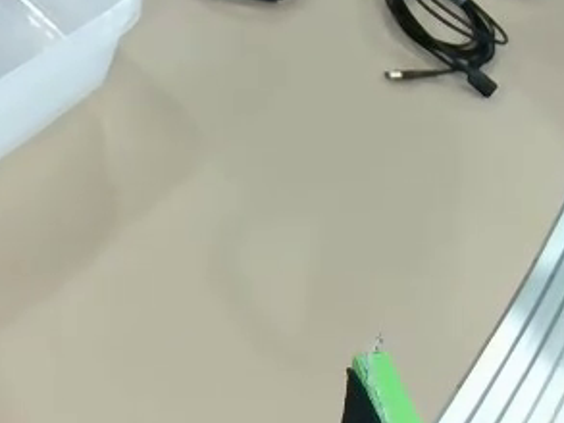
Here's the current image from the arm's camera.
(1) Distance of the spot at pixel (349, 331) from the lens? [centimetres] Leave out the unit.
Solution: 52.7
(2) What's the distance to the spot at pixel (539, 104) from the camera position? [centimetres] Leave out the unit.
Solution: 72.6
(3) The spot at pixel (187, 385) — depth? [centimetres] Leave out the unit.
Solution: 46.8
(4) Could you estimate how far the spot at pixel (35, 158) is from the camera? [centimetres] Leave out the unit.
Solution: 51.2
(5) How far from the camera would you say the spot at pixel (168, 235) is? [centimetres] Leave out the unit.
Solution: 51.8
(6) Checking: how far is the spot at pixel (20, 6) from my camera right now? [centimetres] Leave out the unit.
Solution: 56.2
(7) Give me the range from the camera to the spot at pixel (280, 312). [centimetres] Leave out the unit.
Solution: 51.7
